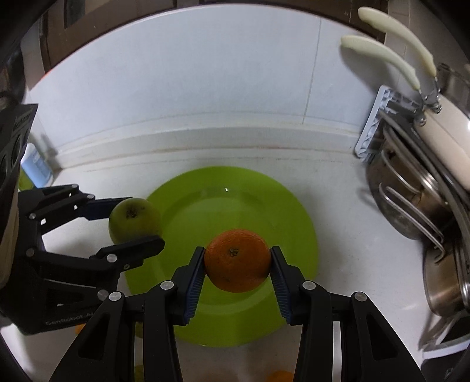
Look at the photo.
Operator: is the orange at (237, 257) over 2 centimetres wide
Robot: yep
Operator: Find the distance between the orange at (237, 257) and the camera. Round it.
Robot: About 10 centimetres from the camera.
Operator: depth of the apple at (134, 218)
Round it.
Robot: I'd estimate 12 centimetres.
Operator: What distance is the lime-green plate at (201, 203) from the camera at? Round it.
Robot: About 23 centimetres.
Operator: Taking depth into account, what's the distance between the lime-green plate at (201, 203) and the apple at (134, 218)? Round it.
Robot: Around 12 centimetres, point to point.
